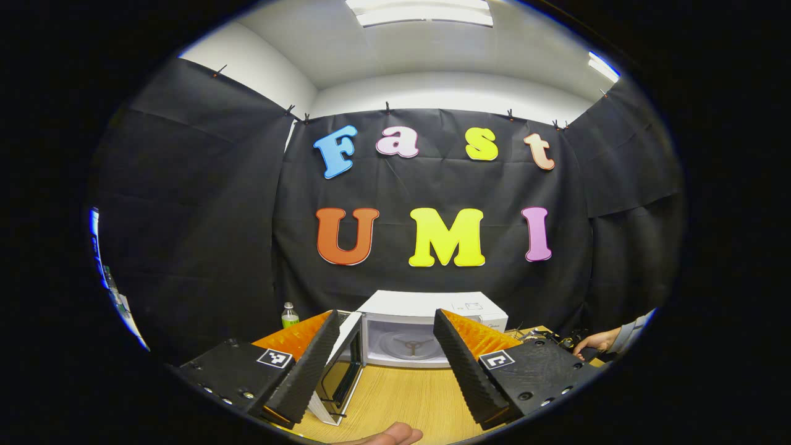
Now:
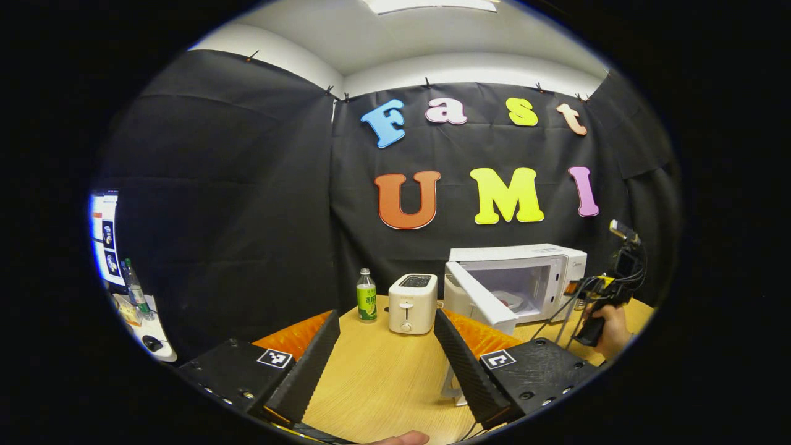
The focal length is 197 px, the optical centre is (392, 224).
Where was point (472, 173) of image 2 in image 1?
[412, 213]
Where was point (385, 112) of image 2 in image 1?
[338, 140]
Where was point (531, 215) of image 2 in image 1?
[471, 259]
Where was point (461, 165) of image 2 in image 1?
[403, 204]
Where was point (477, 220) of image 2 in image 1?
[411, 262]
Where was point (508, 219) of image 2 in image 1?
[444, 262]
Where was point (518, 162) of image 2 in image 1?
[465, 202]
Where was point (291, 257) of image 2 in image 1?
[233, 280]
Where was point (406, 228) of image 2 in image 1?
[341, 264]
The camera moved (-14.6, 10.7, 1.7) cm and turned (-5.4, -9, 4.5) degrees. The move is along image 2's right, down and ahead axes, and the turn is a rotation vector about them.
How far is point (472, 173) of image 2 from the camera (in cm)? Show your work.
Same point in image 1: (412, 213)
Lens distortion: too large to triangulate
Estimated depth ≈ 80.5 cm
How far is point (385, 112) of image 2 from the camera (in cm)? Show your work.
Same point in image 1: (338, 140)
Lens distortion: too large to triangulate
Estimated depth ≈ 94.4 cm
